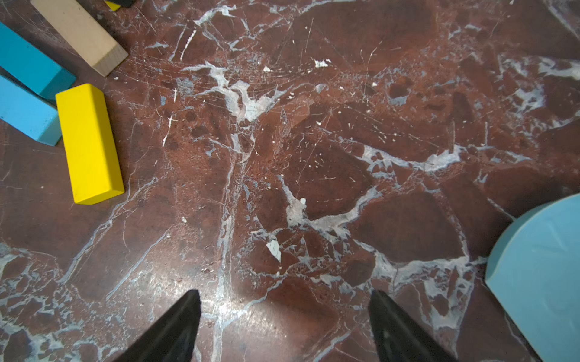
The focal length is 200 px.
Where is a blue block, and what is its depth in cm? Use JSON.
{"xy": [43, 74], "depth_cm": 17.4}
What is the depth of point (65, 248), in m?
0.167
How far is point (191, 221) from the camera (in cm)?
16.9
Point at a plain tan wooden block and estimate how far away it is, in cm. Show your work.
Position in the image: (95, 46)
Edge pixels: (66, 40), (91, 16)
Size in pixels = √((91 - 66)² + (40 - 16)²) = 35 px
Actual size ≈ 3.0 cm
Depth = focal length × actual size / size in pixels = 200 × 3.0 / 35 = 17.1 cm
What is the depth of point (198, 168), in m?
0.176
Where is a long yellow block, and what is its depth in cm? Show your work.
Position in the image: (85, 126)
Edge pixels: (76, 86), (100, 201)
Size in pixels = √((100 - 76)² + (201 - 86)²) = 117 px
Actual size ≈ 9.4 cm
Depth = focal length × actual size / size in pixels = 200 × 9.4 / 117 = 16.1 cm
